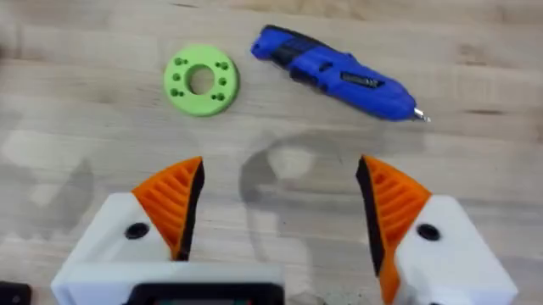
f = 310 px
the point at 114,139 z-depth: 40 cm.
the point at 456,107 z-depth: 39 cm.
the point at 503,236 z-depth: 39 cm.
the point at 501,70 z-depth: 39 cm.
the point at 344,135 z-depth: 39 cm.
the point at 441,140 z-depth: 39 cm.
